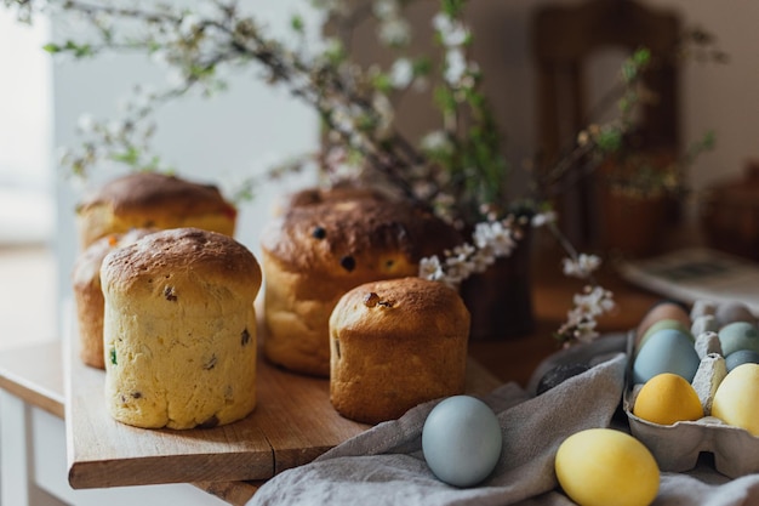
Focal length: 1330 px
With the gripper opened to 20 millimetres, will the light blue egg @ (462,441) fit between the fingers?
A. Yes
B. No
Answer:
B
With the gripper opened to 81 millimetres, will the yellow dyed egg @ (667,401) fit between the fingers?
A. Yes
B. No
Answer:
A
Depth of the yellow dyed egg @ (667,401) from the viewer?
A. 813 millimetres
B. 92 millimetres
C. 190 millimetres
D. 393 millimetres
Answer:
A
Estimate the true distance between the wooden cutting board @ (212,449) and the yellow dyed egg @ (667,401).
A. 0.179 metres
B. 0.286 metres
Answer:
B
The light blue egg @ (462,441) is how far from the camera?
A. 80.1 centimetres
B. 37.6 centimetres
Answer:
A
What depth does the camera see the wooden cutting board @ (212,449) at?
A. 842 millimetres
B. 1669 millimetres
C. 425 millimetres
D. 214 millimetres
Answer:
A
